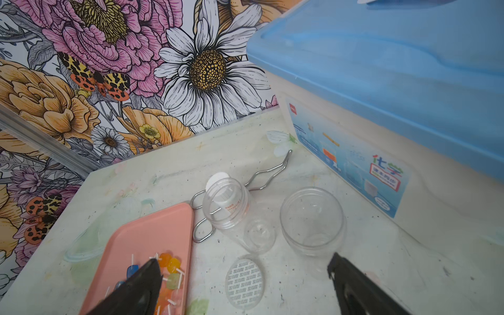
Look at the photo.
[request] Give me the side offset to the salmon-pink rectangular plastic tray at x=160, y=233, measured from the fingertips. Answer in inches. Return JSON. Use signs: + is right.
[reply] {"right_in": -7.1}
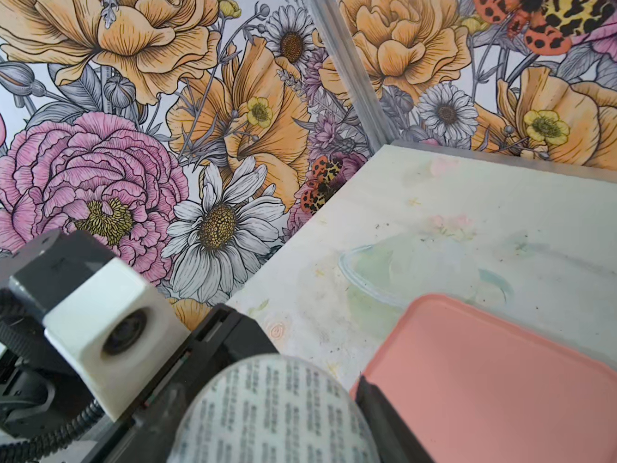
[request] Give me the side offset to the pink tray at x=518, y=412, measured from the fingertips. Answer in inches. Return JSON. Positive means right.
[reply] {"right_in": 9.7}
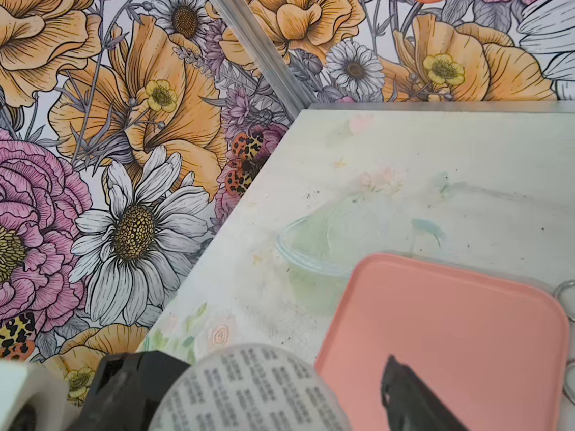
[request] Give me the side offset to the pink tray at x=478, y=330, measured from the fingertips. Answer in inches. Return JSON. Count right as positive.
[reply] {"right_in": 8.6}
